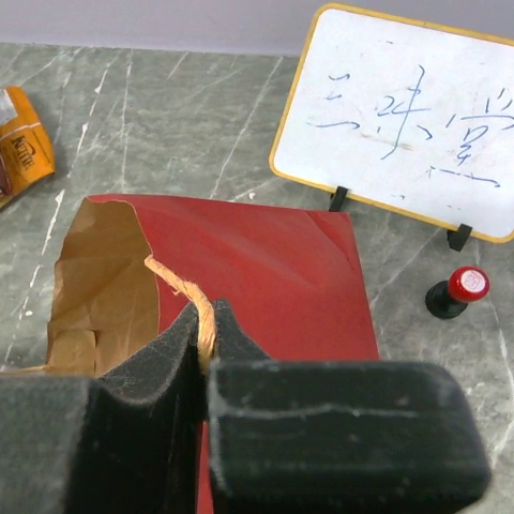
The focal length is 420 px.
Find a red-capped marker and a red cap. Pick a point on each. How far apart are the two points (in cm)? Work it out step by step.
Red-capped marker: at (448, 299), depth ~ 45.3 cm
Red cap: at (469, 283), depth ~ 41.4 cm
Gap in the image plane ~ 2.0 cm
Depth gap = 45.3 - 41.4 = 3.9 cm
Distance = sqrt(gap in the image plane**2 + depth gap**2) = sqrt(2.0**2 + 3.9**2) = 4.4 cm
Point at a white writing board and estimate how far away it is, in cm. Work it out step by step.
Pixel: (434, 120)
Opposite edges: (395, 210), (451, 29)
Apparent size = sqrt((451 - 395)**2 + (210 - 29)**2) = 189 px
Real size ~ 20.9 cm
Distance from the camera = focal length * real size / apparent size = 420 * 20.9 / 189 = 46.4 cm
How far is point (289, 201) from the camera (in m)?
0.548
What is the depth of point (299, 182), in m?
0.530
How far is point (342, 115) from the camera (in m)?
0.506
